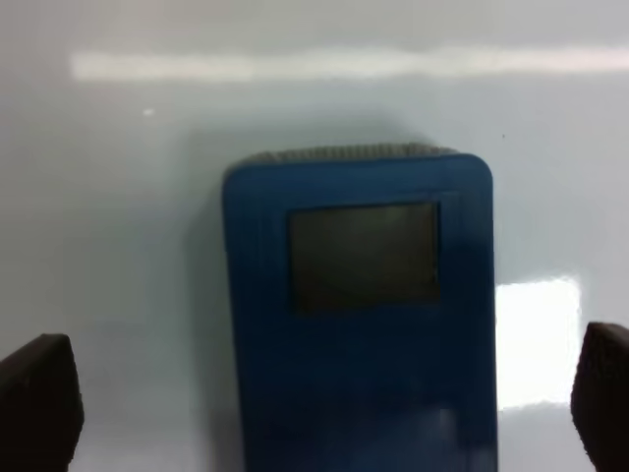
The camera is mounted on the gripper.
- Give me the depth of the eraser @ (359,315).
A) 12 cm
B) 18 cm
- A
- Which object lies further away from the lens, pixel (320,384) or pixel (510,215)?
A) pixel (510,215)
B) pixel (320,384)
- A
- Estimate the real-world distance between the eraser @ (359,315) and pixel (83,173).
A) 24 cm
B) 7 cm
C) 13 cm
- B
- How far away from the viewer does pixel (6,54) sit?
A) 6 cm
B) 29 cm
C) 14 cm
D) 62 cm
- C
